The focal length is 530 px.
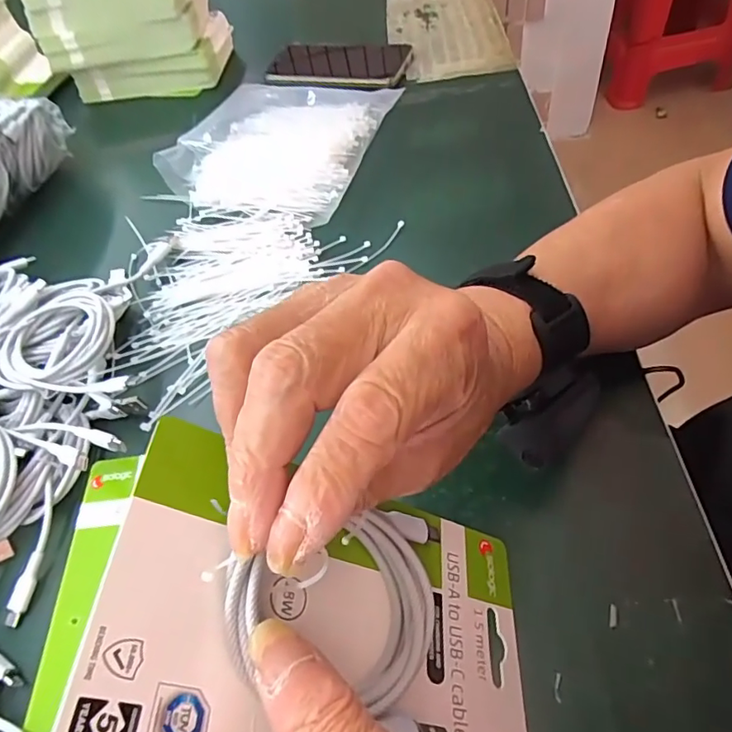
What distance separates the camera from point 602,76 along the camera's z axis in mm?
1509

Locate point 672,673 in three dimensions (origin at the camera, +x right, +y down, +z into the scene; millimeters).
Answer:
(141, 141, 244)

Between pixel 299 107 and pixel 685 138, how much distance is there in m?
1.63

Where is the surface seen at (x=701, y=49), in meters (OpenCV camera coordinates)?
(0.941, -0.888, 1.494)

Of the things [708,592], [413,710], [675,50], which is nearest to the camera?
[413,710]

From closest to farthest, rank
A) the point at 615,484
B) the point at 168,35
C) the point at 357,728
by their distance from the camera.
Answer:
the point at 357,728, the point at 615,484, the point at 168,35

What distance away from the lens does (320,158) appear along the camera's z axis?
1.565 ft

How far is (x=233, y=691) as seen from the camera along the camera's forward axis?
16.3 cm

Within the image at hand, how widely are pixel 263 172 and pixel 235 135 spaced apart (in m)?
0.07

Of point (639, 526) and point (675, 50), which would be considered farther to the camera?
point (675, 50)

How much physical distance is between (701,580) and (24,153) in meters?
0.61

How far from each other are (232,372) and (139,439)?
0.23 metres

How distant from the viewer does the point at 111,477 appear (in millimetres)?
330

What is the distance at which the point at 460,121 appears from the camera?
1.702 ft

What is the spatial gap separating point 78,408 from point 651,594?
1.181ft

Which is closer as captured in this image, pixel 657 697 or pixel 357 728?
pixel 357 728

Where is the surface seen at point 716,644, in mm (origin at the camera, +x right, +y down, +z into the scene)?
(162, 128, 246)

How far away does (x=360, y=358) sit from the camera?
0.16m

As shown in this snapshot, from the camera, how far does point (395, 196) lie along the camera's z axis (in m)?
0.46

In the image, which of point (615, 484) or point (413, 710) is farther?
point (615, 484)

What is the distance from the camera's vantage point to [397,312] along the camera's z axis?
0.545ft

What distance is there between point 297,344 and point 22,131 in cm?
48.1

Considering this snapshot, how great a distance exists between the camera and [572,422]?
12.15 inches
